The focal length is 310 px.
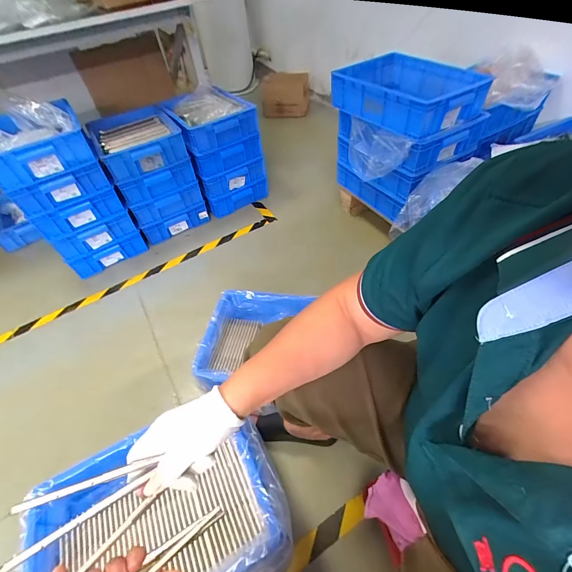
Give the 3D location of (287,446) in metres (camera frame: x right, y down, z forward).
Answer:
(0.004, 0.413, 0.790)

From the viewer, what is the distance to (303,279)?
145.4 cm

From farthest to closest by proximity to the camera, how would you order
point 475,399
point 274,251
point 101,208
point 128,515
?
point 274,251 > point 101,208 > point 128,515 > point 475,399

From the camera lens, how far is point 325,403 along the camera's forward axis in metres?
0.44

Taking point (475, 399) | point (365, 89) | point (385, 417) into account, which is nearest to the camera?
point (475, 399)

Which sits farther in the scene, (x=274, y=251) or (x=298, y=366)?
(x=274, y=251)

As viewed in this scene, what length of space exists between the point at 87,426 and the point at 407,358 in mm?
913

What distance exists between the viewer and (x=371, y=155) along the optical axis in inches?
40.83

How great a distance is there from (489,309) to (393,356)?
25.7 cm

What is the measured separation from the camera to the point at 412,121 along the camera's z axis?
0.86m

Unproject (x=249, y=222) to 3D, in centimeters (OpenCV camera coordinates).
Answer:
(-17.8, -31.3, 150.7)

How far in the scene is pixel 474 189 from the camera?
0.24 m

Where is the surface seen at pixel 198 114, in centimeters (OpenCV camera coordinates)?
(-36.6, -71.6, 128.8)

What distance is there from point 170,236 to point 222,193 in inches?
11.51

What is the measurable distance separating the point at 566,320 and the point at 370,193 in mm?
1058

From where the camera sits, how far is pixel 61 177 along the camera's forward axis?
3.193 feet

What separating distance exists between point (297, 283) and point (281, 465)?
839 millimetres

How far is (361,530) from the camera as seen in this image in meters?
0.66

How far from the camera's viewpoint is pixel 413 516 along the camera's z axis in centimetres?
49.0

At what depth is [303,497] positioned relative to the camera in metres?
0.71

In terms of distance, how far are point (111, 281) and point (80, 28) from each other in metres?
1.07

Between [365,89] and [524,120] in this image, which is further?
[524,120]

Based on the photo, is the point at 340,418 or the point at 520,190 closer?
the point at 520,190
